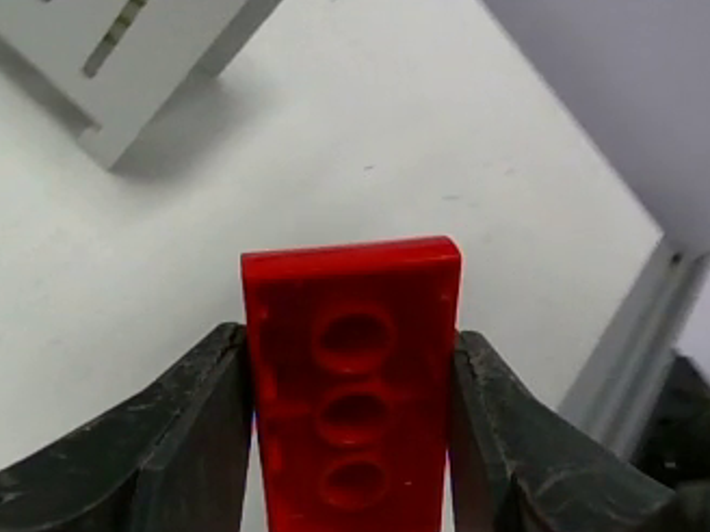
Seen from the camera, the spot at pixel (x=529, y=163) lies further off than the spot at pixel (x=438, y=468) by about 499 mm.
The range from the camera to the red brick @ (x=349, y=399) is 136 mm.
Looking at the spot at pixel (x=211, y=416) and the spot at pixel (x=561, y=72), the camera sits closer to the spot at pixel (x=211, y=416).
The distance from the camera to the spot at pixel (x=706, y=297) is 719 mm.
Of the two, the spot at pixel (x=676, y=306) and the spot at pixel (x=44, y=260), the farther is the spot at pixel (x=676, y=306).
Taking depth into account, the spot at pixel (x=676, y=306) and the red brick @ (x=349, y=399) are 610 mm apart.
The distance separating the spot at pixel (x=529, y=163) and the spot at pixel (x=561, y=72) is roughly 179 mm.
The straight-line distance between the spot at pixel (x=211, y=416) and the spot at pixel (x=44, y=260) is 264 mm.
